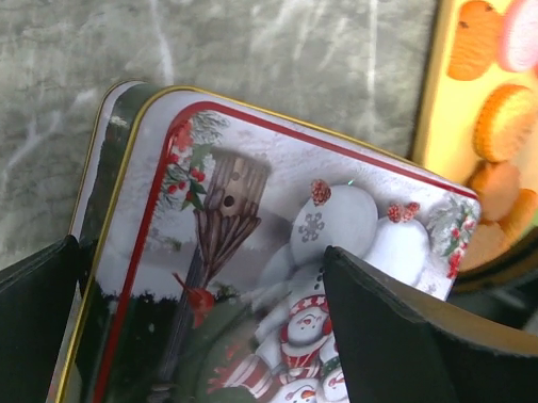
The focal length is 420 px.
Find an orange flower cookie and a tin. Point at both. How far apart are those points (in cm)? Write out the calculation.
Orange flower cookie: at (508, 115), depth ~ 25.6 cm
Tin: at (202, 354), depth ~ 13.7 cm
Difference in the image plane ~ 21.2 cm
Depth difference = 25.6 - 13.7 = 11.9 cm
Straight-line distance = sqrt(difference in the image plane**2 + depth difference**2) = sqrt(21.2**2 + 11.9**2) = 24.3 cm
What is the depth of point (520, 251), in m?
0.220
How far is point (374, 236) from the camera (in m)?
0.157
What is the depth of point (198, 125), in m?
0.115
